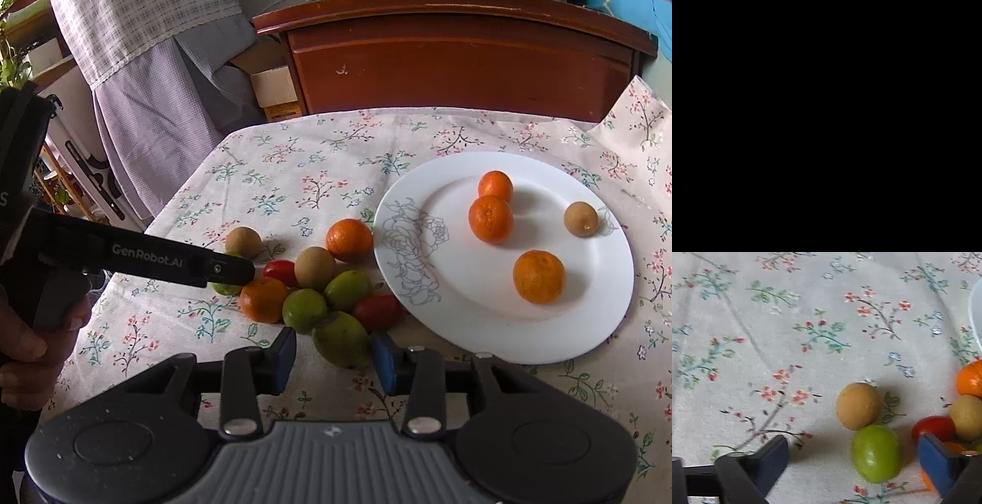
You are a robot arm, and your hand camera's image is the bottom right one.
distance from camera to the green fruit at (877, 457)?
Answer:
15.4cm
Where along the depth axis is the point at (672, 502), counting from the camera?
Answer:
6.8cm
Estimate depth: the point at (892, 476).
Answer:
15.8cm
Camera-to-point at (684, 288) range?
Answer:
23.1cm
Who's closer to the camera, the point at (822, 304) or the point at (752, 367)?
Answer:
The point at (752, 367)
Along the viewing direction, how far away is the point at (892, 468)?
Answer:
15.5cm
Looking at this photo, what's the depth of the point at (741, 340)?
Answer:
21.2cm
